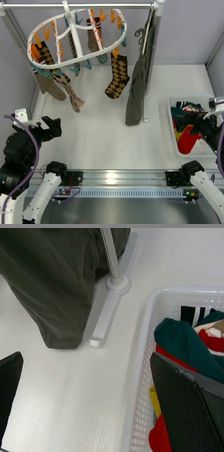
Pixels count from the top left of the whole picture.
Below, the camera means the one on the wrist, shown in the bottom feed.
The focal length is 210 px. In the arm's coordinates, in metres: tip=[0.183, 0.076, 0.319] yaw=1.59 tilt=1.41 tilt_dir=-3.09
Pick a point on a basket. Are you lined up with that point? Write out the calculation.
Basket: pixel (138, 373)
Going straight down, the gripper lands at: (125, 415)
Error right in the image ≈ 0.036 m
Error up in the image ≈ 0.050 m
Image right, in the arm's axes = (cos(yaw), sin(yaw)) = (cos(1.59), sin(1.59)) = (-0.019, 1.000)
Image up, in the arm's axes = (-sin(yaw), cos(yaw)) = (-1.000, -0.019)
Move = error right × image right + error up × image up = 0.036 × (-0.019, 1.000) + 0.050 × (-1.000, -0.019) = (-0.051, 0.035) m
Goal = tip + move = (0.183, 0.076) + (-0.051, 0.035) = (0.132, 0.111) m
Length of the move = √((-0.051)² + 0.035²) = 0.062 m
Lined up (within 0.02 m)? 0.062 ≥ 0.02, so no
